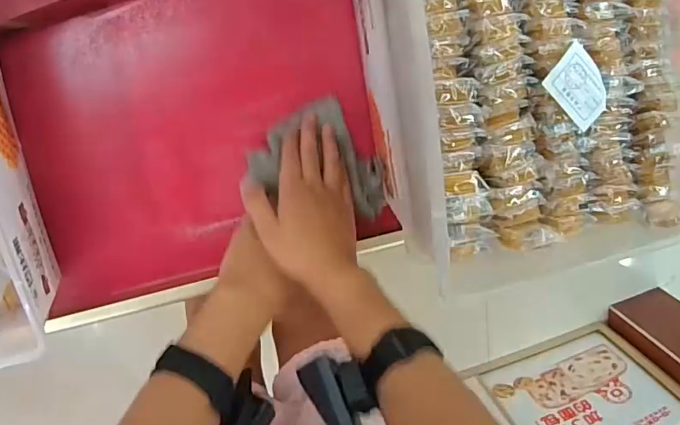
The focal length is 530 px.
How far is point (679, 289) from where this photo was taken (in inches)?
59.81

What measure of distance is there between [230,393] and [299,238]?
142 millimetres

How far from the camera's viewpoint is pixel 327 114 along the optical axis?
0.518 m

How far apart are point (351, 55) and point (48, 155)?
1.067ft

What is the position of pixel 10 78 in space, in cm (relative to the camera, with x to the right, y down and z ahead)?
(-34.0, -14.5, 45.6)

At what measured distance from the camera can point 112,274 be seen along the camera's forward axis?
0.508 metres

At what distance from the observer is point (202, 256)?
20.76 inches

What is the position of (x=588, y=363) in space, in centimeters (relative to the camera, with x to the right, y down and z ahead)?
(73.5, 43.4, 137.7)

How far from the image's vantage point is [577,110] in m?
0.383

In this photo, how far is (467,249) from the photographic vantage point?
15.57 inches

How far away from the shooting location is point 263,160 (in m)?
0.487

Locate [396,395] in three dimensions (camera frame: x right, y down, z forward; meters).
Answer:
(0.039, 0.126, 0.346)

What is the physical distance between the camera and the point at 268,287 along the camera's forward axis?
417 millimetres

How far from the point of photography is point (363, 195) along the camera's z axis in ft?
1.700
